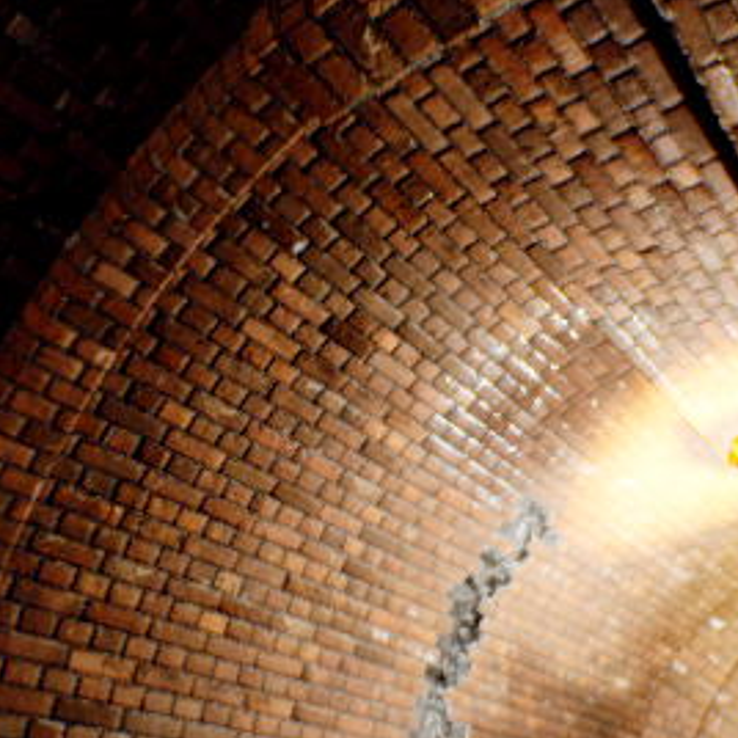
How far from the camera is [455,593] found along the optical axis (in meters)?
4.93

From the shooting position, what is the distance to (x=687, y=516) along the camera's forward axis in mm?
5798

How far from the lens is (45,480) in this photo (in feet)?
9.94

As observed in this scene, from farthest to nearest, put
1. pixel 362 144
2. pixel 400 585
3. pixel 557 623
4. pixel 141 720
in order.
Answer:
pixel 557 623 > pixel 400 585 > pixel 141 720 > pixel 362 144

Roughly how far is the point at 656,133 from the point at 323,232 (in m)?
1.26

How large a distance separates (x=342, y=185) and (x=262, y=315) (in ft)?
2.00

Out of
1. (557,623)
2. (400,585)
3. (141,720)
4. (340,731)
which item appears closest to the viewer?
(141,720)

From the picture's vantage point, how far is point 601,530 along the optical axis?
5.50 m

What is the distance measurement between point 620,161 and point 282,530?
2.14 m

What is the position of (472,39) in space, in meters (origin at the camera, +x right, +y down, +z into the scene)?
(0.33, -1.01, 2.81)

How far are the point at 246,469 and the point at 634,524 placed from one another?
116 inches

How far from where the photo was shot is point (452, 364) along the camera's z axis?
4160 millimetres

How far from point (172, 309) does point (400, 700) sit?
2597mm

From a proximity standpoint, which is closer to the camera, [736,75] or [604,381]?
[736,75]

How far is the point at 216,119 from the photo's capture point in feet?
9.26

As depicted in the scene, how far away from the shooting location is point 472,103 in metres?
3.01

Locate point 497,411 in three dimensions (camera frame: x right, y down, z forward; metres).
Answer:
(0.66, 0.23, 4.48)

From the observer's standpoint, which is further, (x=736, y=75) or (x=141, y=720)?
(x=141, y=720)

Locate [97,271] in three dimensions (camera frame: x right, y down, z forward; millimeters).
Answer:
(-882, -308, 2942)

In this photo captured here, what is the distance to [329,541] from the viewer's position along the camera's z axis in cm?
423

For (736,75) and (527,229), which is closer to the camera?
(736,75)

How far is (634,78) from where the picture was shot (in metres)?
2.92

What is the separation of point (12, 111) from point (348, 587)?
2.65 metres
